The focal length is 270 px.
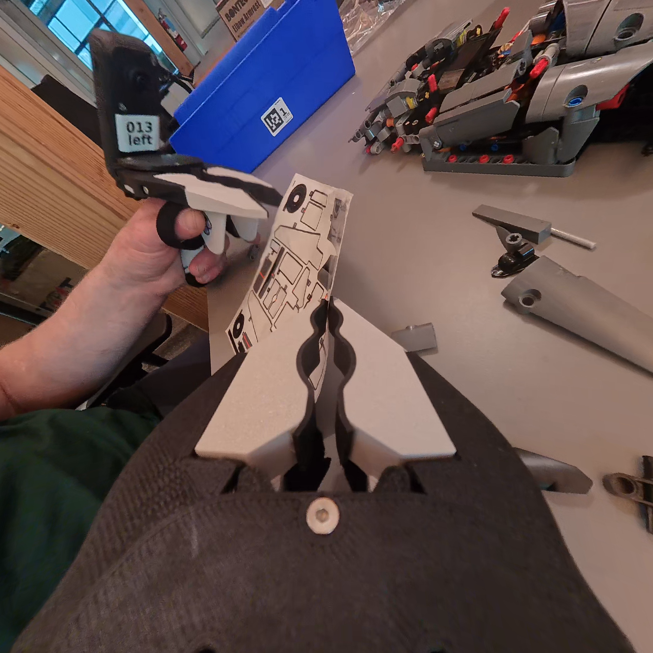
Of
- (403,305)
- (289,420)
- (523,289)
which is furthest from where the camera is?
(403,305)

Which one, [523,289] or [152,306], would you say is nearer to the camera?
[523,289]

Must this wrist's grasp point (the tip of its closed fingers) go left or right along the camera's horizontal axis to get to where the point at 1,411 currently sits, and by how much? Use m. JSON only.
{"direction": "left", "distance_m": 0.373}

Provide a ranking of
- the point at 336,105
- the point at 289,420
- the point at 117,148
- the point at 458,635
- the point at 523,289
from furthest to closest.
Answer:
1. the point at 336,105
2. the point at 117,148
3. the point at 523,289
4. the point at 289,420
5. the point at 458,635

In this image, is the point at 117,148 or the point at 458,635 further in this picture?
the point at 117,148

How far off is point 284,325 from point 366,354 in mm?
37

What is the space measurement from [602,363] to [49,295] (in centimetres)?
345.1

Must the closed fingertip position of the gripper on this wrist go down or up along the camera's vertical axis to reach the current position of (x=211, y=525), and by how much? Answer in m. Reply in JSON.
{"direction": "down", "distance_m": 0.050}

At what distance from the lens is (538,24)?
150 millimetres

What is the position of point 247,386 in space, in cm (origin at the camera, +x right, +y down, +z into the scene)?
(-2.3, 1.8, 8.1)

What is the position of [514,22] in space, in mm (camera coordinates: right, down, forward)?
(175, -284, 256)

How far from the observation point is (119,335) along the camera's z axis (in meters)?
0.33

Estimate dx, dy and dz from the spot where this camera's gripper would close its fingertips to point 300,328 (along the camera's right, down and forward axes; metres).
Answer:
(-0.011, 0.016, -0.045)

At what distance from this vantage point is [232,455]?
63mm

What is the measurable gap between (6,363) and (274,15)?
649 mm

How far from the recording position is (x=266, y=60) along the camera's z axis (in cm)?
34.9

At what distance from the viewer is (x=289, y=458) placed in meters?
0.07

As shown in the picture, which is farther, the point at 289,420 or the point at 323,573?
the point at 289,420

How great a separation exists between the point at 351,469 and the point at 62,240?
0.70 m

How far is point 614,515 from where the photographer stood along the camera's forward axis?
0.10 metres

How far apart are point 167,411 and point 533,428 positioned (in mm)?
376

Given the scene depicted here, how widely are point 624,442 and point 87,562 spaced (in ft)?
0.53

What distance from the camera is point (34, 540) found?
0.18 metres

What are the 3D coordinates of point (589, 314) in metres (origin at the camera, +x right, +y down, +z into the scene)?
(0.112, -0.005, 0.117)

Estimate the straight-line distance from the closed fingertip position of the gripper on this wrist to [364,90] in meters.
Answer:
0.37

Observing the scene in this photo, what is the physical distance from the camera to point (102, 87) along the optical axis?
0.21 meters

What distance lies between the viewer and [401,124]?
230 millimetres
